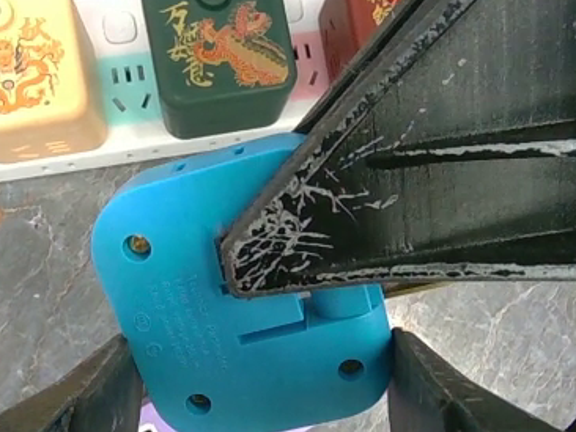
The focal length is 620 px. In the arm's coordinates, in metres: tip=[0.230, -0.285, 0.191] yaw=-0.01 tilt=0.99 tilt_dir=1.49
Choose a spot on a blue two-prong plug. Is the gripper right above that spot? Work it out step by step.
Blue two-prong plug: at (232, 369)
Going straight down, the gripper lands at: (267, 347)
Offset right in the image ~ -0.009 m
Offset up in the image ~ -0.005 m
Image right, in the arm's axes = (cos(yaw), sin(yaw)) = (cos(-0.01), sin(-0.01)) = (1.000, -0.010)
Image up, in the arm's axes = (-sin(yaw), cos(yaw)) = (0.010, 1.000)
Move = offset right * image right + offset up * image up = -0.009 * (1.000, -0.010) + (-0.005) * (0.010, 1.000) = (-0.009, -0.005) m
Target = tip + move = (0.230, -0.285) + (-0.009, -0.005) = (0.221, -0.290) m
Distance to move = sqrt((-0.009)**2 + (-0.005)**2) = 0.010 m
Lined up (within 0.02 m)? 0.010 < 0.02, so yes
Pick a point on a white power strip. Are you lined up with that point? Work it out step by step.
White power strip: at (110, 16)
Going straight down, the gripper lands at: (267, 347)
Offset right in the image ~ -0.063 m
Offset up in the image ~ 0.158 m
Image right, in the arm's axes = (cos(yaw), sin(yaw)) = (cos(-0.01), sin(-0.01)) = (1.000, -0.010)
Image up, in the arm's axes = (-sin(yaw), cos(yaw)) = (0.010, 1.000)
Move = offset right * image right + offset up * image up = -0.063 * (1.000, -0.010) + 0.158 * (0.010, 1.000) = (-0.061, 0.159) m
Target = tip + move = (0.230, -0.285) + (-0.061, 0.159) = (0.169, -0.126) m
Distance to move = sqrt((-0.061)**2 + 0.159**2) = 0.170 m
Lined up (within 0.02 m)? 0.170 >= 0.02, so no
